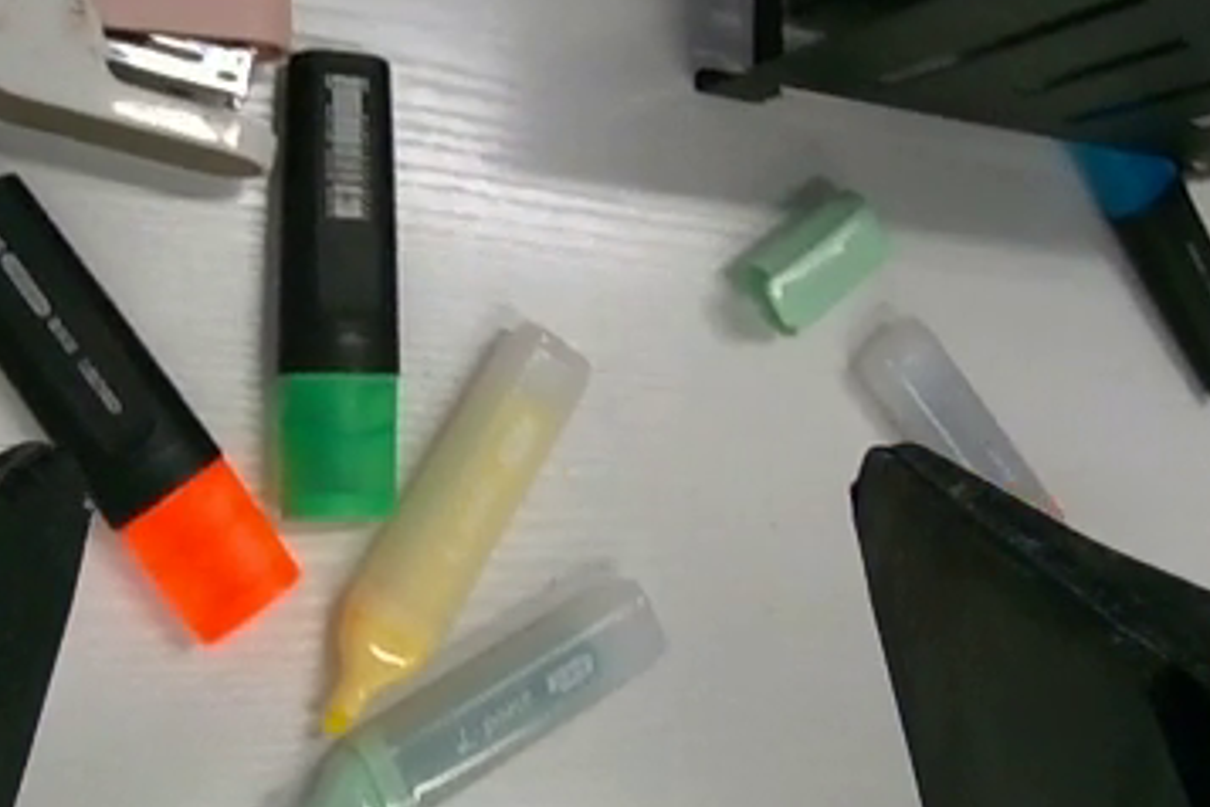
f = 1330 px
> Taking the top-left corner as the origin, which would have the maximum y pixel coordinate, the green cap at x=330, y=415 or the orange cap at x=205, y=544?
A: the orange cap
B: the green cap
A
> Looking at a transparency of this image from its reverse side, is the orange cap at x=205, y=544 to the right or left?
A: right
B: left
A
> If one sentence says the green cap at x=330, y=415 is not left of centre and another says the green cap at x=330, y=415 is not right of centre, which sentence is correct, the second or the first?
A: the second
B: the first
A
